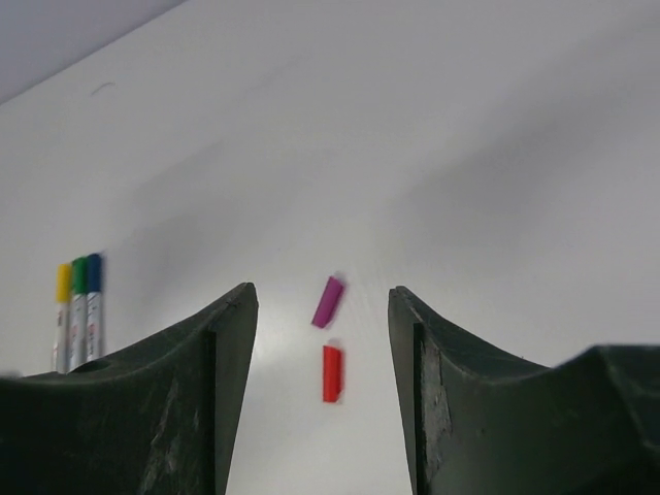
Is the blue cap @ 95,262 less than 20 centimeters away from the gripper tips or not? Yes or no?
no
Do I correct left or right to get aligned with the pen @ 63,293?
left
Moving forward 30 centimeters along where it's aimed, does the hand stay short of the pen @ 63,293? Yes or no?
no
